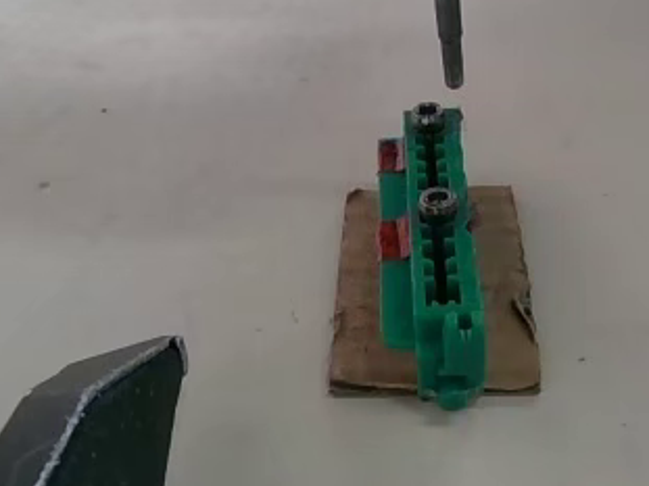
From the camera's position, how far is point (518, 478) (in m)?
0.09

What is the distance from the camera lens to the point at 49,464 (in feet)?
0.22

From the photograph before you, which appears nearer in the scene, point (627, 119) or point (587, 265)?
point (587, 265)

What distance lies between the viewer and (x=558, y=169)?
0.14 meters

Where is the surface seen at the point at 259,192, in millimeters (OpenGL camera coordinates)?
(-11, 8, -139)

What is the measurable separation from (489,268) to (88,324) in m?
0.06

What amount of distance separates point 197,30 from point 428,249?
0.10 metres

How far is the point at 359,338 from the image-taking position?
0.11 m

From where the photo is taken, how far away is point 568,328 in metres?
0.11

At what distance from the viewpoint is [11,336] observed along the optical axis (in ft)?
0.39

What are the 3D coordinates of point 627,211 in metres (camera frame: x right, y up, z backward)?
(0.048, 0.005, -0.127)

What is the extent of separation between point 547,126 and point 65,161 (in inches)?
3.38

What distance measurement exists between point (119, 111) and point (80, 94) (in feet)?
0.04

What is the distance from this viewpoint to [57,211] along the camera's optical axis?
0.461ft

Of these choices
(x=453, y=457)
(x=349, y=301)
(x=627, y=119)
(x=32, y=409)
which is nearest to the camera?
(x=32, y=409)

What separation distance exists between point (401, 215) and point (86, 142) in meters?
0.07

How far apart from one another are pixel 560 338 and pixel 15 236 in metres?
0.09

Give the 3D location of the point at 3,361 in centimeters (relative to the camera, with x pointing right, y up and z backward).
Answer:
(-4.4, -1.6, -11.6)

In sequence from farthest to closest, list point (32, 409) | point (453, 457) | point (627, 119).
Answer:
point (627, 119)
point (453, 457)
point (32, 409)

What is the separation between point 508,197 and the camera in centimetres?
13.1

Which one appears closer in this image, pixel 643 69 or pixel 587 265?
pixel 587 265

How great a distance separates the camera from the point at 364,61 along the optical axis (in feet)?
0.55

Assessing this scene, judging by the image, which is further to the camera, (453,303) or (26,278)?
(26,278)
